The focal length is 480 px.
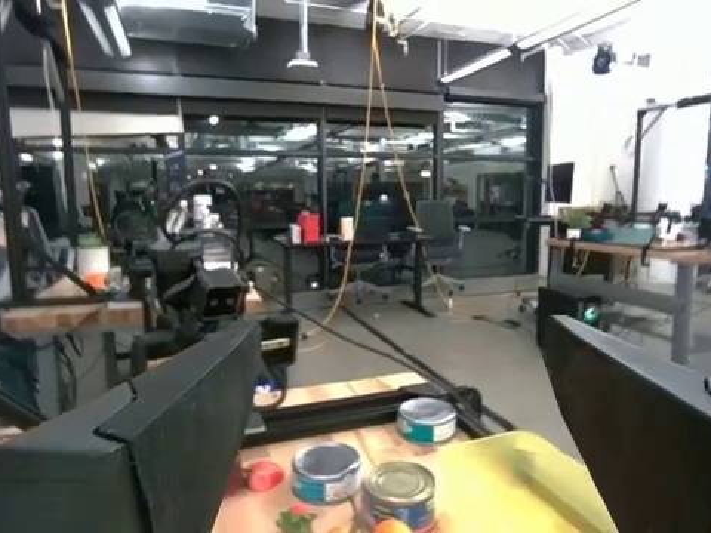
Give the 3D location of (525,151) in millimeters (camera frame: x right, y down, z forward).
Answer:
(2034, -1376, 5715)

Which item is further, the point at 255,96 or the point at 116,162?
the point at 255,96

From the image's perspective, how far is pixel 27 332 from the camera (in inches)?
59.81

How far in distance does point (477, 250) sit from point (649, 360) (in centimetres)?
577.1

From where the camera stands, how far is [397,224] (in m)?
5.11

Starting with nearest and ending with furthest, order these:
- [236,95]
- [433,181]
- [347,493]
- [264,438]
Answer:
[347,493] < [264,438] < [236,95] < [433,181]

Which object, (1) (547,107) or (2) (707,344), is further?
(1) (547,107)

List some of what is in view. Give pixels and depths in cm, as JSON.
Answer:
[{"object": "white-lit wall", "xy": [701, 64], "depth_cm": 493.5}]

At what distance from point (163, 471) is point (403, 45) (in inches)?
218.13

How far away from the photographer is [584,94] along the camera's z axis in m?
5.39

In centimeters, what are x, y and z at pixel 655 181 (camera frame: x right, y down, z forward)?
(233.7, -66.4, 366.8)

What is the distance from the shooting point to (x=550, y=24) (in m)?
4.56

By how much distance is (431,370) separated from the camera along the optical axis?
334.0 centimetres

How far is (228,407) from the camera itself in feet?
0.29

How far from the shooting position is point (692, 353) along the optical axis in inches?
120.44

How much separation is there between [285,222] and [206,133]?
114.6 cm

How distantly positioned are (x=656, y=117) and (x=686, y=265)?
133.2cm

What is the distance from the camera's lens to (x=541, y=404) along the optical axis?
276.2 centimetres
